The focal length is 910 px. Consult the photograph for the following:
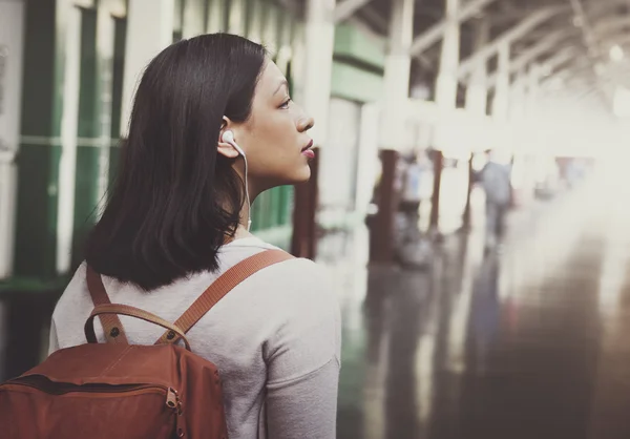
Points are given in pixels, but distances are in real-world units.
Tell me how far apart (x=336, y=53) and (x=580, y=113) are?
3620 cm

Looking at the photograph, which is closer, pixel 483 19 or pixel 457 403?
pixel 457 403

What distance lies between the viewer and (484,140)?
74.6 ft

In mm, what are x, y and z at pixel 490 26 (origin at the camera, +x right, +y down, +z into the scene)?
(4299, -4710, 22172)

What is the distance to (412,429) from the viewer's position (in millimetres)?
4422

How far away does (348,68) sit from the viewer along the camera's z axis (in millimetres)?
15312

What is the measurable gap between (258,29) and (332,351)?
442 inches

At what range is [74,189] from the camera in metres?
8.62

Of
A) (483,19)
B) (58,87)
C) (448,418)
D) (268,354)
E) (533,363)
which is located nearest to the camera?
(268,354)

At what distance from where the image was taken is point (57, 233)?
27.1 feet

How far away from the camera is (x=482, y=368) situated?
19.1ft

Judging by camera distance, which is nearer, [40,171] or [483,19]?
[40,171]

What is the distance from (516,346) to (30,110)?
4.60 m

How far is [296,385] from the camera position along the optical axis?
1.21 meters

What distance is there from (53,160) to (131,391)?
7.34 meters

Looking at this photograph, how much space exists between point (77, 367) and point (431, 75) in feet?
74.5

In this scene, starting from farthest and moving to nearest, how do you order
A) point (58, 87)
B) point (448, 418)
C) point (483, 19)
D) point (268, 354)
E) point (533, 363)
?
point (483, 19), point (58, 87), point (533, 363), point (448, 418), point (268, 354)

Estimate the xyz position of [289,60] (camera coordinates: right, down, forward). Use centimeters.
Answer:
(-37, -231, 1320)

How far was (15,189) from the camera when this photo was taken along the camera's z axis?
26.5ft

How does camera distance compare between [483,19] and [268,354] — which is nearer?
[268,354]

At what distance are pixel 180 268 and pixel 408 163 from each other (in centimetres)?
1262

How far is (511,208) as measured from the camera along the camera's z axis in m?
24.4

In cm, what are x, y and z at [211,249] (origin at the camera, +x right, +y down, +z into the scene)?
(-14, 4, 123)
